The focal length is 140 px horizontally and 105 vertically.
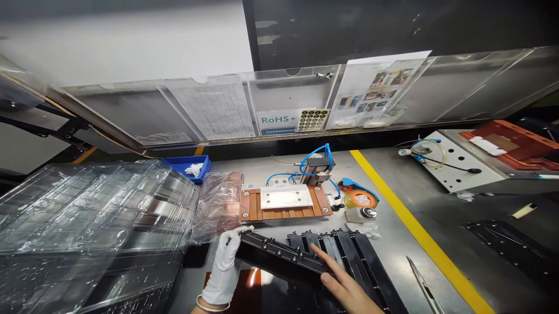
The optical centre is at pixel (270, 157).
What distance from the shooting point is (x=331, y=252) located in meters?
0.387

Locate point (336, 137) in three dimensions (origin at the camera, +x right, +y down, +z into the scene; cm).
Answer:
(92.1, -36.7, 192.1)

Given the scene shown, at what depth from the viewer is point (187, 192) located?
0.500 meters

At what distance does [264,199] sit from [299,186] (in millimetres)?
136

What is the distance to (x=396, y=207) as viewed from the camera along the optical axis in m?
0.538

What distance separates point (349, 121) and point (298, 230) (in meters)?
0.583

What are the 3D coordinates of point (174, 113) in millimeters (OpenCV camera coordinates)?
(-328, -200, 473)

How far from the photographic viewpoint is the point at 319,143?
2.099m

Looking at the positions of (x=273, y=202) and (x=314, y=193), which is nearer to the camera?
(x=273, y=202)

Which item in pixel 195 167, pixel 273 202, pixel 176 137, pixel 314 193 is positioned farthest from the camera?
pixel 195 167

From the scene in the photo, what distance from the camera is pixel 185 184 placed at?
498 millimetres

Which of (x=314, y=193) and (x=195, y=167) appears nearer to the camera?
(x=314, y=193)

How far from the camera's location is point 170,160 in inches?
28.05

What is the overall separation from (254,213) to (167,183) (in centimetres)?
30.7

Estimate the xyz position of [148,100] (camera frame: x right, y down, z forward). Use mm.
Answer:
(-374, -234, 424)

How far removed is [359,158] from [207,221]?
0.772 metres

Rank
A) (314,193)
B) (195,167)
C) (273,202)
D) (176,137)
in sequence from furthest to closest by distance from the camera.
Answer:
(195,167), (176,137), (314,193), (273,202)

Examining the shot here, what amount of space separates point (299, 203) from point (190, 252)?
42.0 cm

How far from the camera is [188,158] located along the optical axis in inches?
27.36

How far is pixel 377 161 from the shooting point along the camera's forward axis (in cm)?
70.7

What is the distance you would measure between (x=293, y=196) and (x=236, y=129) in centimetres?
40.2

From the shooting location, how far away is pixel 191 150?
2007 mm

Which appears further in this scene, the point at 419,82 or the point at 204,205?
the point at 419,82
